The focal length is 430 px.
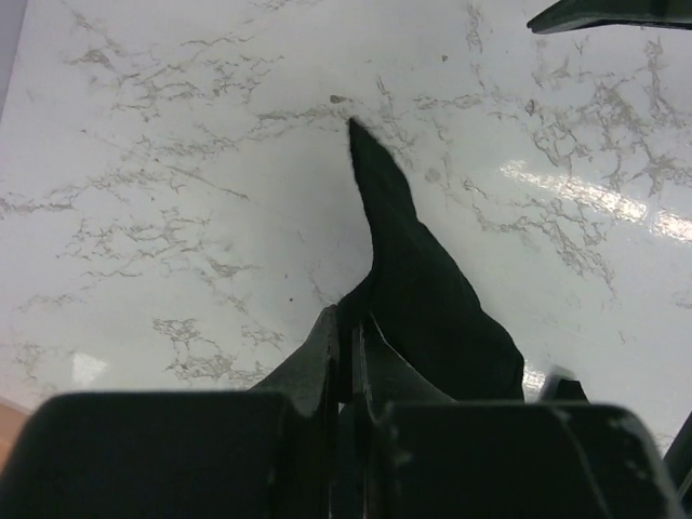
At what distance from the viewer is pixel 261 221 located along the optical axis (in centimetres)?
39.4

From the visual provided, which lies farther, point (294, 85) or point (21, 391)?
point (21, 391)

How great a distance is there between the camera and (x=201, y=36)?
0.380 m

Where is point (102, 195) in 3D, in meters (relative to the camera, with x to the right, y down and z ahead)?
(-0.247, -0.065, 0.416)

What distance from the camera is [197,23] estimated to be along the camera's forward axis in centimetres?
37.9

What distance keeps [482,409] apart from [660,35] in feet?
1.363

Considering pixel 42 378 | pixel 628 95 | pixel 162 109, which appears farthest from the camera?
pixel 42 378

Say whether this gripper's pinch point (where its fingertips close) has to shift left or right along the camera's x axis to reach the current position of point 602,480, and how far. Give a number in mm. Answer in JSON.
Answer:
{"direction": "right", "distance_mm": 19}

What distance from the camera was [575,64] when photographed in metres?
0.337

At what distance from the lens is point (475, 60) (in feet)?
1.142

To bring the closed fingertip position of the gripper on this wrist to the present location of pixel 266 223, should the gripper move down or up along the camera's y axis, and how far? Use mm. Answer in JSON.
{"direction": "up", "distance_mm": 54}

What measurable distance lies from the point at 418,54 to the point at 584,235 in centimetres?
20.5

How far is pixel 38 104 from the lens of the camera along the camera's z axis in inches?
16.28

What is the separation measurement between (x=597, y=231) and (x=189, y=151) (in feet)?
1.208

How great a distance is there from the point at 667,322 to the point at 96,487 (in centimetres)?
43.0

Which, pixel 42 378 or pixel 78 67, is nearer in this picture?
pixel 78 67

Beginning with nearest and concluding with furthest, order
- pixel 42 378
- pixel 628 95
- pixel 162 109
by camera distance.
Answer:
1. pixel 628 95
2. pixel 162 109
3. pixel 42 378

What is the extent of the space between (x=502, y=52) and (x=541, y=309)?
0.715 feet

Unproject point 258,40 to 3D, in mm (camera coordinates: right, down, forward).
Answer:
(-83, -196, 373)

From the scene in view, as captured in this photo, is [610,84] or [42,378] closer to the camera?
[610,84]

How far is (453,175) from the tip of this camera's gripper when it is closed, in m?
0.249

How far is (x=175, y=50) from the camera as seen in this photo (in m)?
0.386

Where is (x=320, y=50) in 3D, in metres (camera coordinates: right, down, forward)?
(-0.027, -0.183, 0.366)

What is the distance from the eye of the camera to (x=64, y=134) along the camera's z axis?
0.413 metres

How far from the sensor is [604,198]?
34.7 cm

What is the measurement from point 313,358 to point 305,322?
1.017 ft

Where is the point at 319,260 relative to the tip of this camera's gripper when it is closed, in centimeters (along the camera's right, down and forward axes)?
(-2.8, -2.0, 24.1)
